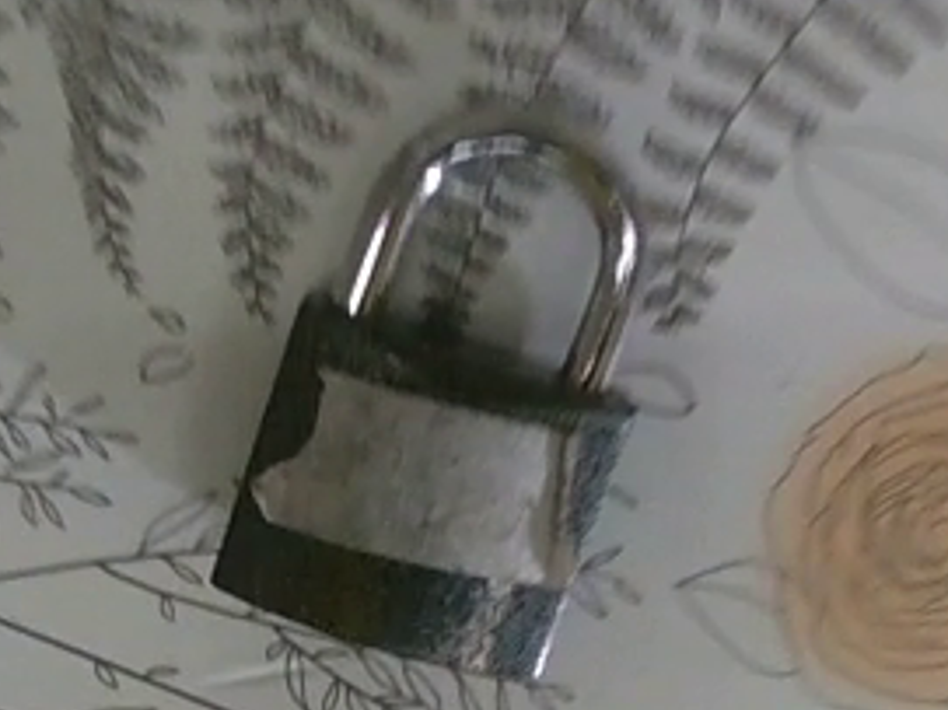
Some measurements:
Next: overall length of the dark-bodied padlock. Report lengths in centimetres. Just the number. 5.1
Is the dark-bodied padlock more than 6.3cm in width? (Y/N) N
